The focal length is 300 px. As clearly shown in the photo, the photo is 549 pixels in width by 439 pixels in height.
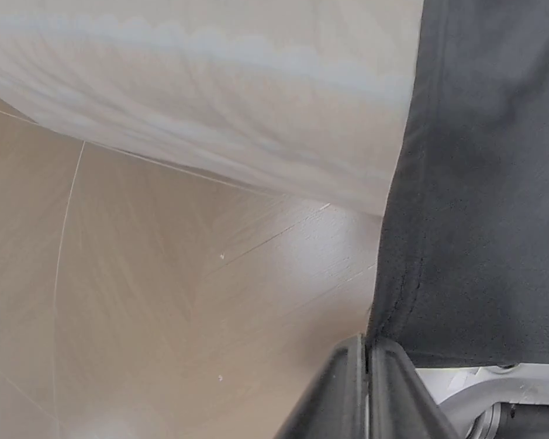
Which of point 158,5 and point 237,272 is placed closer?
point 158,5

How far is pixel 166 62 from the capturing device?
18.4 cm

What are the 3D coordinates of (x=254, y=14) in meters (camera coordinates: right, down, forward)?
(-0.017, -0.113, 0.152)

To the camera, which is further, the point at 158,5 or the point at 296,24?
the point at 158,5

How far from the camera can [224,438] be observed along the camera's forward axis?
2.307 ft

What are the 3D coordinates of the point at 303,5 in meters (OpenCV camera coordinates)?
(0.010, -0.117, 0.145)

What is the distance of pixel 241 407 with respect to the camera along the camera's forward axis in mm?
699

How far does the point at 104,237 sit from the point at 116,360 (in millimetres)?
325

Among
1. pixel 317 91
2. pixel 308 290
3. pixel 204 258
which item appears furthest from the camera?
pixel 204 258

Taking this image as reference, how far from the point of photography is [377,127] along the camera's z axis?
0.503ft

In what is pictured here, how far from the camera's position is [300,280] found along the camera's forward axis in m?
0.670

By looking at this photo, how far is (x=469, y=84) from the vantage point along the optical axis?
4.70 inches

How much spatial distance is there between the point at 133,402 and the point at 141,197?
1.787 feet

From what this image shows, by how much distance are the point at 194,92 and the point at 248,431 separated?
2.573 feet

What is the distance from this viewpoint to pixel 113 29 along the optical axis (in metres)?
0.181

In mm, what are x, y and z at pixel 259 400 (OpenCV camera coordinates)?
(-56, 430, 692)

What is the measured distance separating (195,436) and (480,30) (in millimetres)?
951

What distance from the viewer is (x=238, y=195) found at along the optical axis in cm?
73.8

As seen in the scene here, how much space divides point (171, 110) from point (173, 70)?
39 mm

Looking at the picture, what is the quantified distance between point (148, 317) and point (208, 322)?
0.175 metres

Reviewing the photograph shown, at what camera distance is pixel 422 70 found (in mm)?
130

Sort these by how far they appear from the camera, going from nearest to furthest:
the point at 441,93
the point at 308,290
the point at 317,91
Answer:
the point at 441,93
the point at 317,91
the point at 308,290
